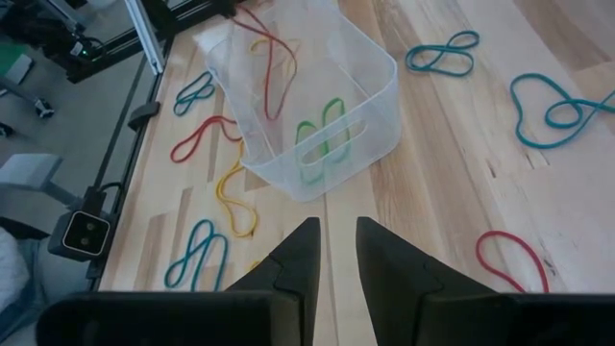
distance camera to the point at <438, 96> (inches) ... 11.6
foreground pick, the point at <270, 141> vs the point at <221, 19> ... point at <270, 141>
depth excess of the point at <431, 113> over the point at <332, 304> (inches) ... 1.9
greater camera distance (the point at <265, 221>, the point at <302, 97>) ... point at <302, 97>
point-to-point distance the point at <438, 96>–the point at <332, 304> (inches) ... 8.3
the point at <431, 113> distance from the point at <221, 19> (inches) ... 17.4
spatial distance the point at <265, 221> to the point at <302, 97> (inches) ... 6.1
